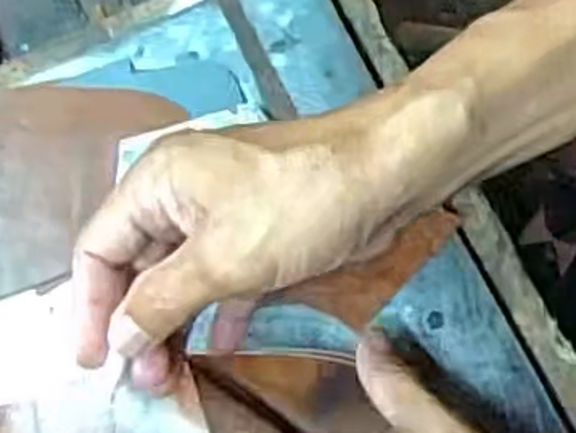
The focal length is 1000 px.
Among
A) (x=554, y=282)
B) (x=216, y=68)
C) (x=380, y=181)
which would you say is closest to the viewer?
(x=380, y=181)

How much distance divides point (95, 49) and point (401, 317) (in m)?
0.210

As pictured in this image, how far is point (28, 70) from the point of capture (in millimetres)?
521

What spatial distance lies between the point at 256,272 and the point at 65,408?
0.160 m

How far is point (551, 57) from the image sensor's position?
0.331 m

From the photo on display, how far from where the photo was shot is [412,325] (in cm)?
44.9

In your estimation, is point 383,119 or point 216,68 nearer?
point 383,119

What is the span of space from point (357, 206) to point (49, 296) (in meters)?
0.202

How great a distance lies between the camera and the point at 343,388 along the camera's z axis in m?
0.433

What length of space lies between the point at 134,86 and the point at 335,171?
20.6 cm

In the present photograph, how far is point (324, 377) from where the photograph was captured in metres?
0.434

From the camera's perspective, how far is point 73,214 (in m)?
0.487

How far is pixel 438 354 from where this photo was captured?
0.444 metres

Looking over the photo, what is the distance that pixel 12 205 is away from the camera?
492 millimetres

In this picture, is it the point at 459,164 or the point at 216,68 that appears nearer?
the point at 459,164

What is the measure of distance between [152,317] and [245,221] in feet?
0.182

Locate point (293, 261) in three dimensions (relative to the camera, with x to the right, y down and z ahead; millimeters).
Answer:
(2, 15, 334)

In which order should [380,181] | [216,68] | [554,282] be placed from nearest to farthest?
[380,181]
[216,68]
[554,282]

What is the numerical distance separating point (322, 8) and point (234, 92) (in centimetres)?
6.4

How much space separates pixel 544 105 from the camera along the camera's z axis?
0.338 metres

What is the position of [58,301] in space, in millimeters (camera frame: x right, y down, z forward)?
(-105, 39, 475)

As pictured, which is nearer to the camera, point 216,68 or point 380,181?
point 380,181

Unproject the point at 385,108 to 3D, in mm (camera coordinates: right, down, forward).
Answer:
(33, -36, 334)
